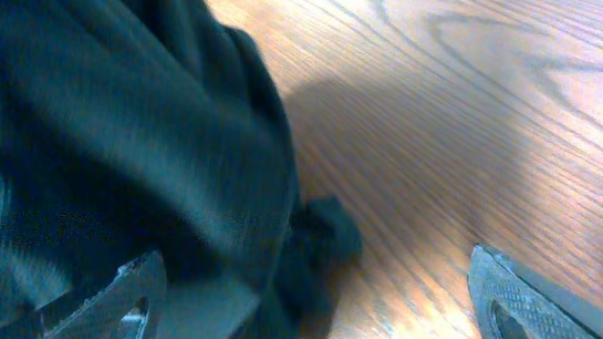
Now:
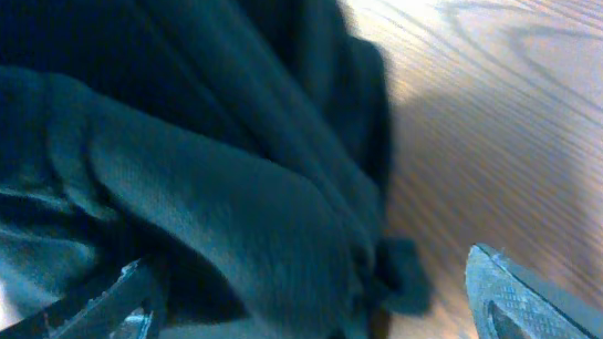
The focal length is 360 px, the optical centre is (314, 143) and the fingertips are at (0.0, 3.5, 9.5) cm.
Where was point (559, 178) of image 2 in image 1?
[466, 152]
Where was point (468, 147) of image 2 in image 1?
[388, 127]
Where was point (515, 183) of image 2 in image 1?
[428, 158]
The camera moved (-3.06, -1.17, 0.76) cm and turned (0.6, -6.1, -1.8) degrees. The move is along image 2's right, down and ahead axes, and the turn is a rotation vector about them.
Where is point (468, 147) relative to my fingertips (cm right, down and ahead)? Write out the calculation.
In image 1: (388, 127)
Lens distortion: small
Without the rotation = (388, 127) rotated by (-0.6, 6.1, 1.8) degrees = (429, 133)
Parallax in x = 429 - 468 = -39 px
Pixels from centre = 429 - 314 = 115 px
Depth = (focal length · move right - pixels from centre · move ahead) / parallax = (360 · (-3.06) - 115 · 0.76) / (-39) = (-1101.6 - 87.4) / (-39) = -1189 / (-39) = 30.5 cm
Right of the camera = (x - centre x) · depth / focal length = (468 - 314) · 30.5 / 360 = 13.0 cm
Down from the camera = (y - centre y) · depth / focal length = (147 - 143) · 30.5 / 360 = 0.3 cm
Offset = (right, down, depth) - fingertips = (13.0, 0.3, 30.5) - (0.0, 3.5, 9.5) = (13.0, -3.2, 21.0) cm
Between the fingers? no
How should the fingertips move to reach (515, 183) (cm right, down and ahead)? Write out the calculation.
In image 1: (428, 158)
Lens distortion: small
Without the rotation = (428, 158) rotated by (-0.6, 6.1, 1.8) degrees = (471, 167)
Parallax in x = 471 - 515 = -44 px
Pixels from centre = 471 - 314 = 157 px
Depth = (focal length · move right - pixels from centre · move ahead) / parallax = (360 · (-3.06) - 157 · 0.76) / (-44) = (-1101.6 - 119.32) / (-44) = -1220.92 / (-44) = 27.7 cm
Right of the camera = (x - centre x) · depth / focal length = (515 - 314) · 27.7 / 360 = 15.5 cm
Down from the camera = (y - centre y) · depth / focal length = (183 - 143) · 27.7 / 360 = 3.1 cm
Offset = (right, down, depth) - fingertips = (15.5, 3.1, 27.7) - (0.0, 3.5, 9.5) = (15.5, -0.4, 18.2) cm
Between the fingers? no
